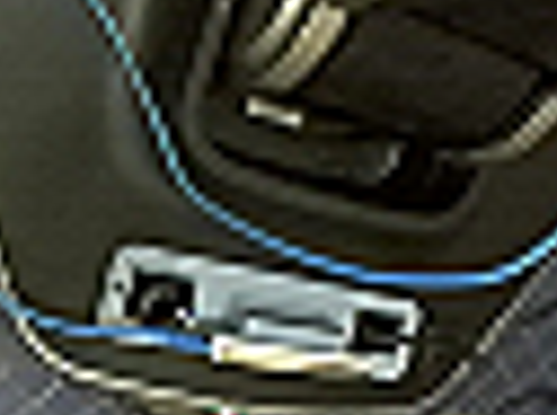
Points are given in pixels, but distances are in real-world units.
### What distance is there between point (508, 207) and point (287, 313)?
189 mm

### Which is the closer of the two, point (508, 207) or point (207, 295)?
point (207, 295)

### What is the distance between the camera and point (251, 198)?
468 mm

